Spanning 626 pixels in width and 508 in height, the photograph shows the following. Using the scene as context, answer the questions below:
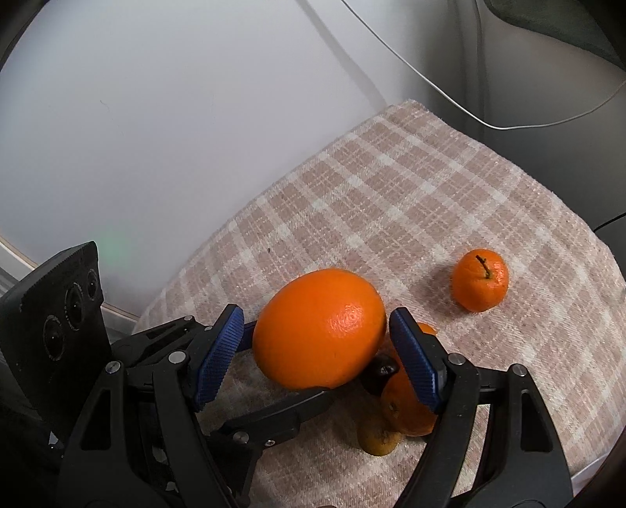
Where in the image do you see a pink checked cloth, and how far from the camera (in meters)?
[430, 203], 0.168 meters

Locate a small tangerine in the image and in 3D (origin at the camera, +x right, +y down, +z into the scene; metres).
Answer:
[480,279], at (0.088, 0.018, 0.105)

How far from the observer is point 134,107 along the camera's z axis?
4.96 inches

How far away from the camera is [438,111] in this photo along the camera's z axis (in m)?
0.277

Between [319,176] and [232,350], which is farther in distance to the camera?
[319,176]

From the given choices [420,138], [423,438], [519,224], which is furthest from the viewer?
[420,138]

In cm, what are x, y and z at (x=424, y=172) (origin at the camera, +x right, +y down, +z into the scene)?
(9.4, -6.3, 18.3)

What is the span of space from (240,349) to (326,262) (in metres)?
0.089

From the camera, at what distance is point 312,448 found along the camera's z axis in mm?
112

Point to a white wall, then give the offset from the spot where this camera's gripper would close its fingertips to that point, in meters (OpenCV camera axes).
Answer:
[157,117], offset (-0.128, -0.141, 0.014)

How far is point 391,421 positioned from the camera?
0.295 ft

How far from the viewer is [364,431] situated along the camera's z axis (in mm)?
98

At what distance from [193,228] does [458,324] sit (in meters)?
0.250

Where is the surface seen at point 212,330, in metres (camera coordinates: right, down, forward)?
(-0.041, 0.034, 0.088)

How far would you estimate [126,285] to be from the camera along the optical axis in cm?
23.0

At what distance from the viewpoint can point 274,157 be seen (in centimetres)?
22.5

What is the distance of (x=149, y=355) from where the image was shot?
120 mm

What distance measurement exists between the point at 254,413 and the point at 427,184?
0.640 feet

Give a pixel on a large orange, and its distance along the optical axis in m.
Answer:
(319,328), 0.098 m

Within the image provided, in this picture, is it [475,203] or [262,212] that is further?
[262,212]

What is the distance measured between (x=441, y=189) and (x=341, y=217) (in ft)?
0.281
